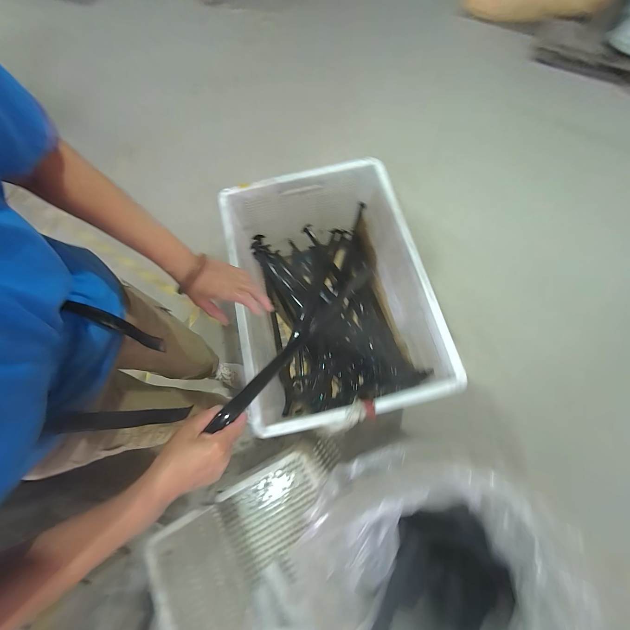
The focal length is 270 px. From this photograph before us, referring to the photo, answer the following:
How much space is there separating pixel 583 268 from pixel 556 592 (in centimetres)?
153.4

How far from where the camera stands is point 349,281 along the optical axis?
126.9 cm

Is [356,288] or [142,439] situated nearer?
[142,439]

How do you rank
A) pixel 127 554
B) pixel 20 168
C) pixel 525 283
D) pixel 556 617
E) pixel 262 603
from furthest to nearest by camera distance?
pixel 525 283 → pixel 262 603 → pixel 127 554 → pixel 556 617 → pixel 20 168

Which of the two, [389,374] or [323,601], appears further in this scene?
[389,374]

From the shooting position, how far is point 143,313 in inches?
22.56

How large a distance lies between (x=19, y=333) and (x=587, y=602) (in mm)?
923

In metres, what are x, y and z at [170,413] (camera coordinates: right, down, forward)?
(-0.281, 0.190, 0.527)

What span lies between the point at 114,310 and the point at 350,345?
2.897 ft

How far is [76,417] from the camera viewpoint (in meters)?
0.40

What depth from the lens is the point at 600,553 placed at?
121.6 cm

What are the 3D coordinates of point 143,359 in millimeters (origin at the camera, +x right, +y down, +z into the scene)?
(-414, 108, 656)

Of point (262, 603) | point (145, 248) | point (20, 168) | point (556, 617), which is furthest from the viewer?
point (262, 603)

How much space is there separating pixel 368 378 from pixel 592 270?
4.376ft

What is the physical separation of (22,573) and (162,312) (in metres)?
0.46

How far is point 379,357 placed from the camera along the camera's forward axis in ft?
3.69

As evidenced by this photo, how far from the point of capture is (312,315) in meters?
1.25

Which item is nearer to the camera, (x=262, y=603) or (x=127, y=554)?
(x=127, y=554)

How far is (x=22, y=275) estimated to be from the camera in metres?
0.24

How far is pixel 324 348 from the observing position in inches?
47.67

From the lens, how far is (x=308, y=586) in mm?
599

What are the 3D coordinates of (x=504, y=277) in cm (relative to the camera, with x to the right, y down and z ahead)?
(111.9, -22.3, 160.9)

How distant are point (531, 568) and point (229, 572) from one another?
100.0 cm
